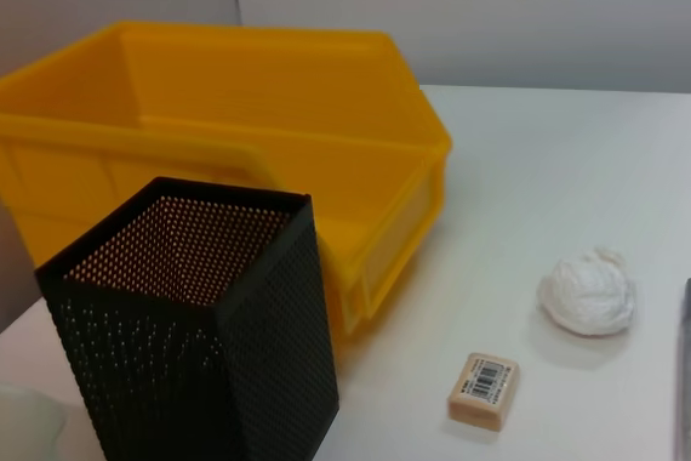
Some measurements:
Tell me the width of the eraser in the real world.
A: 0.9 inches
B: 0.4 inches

A: 0.9 inches

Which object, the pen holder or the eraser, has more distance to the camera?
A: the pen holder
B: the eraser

B: the eraser

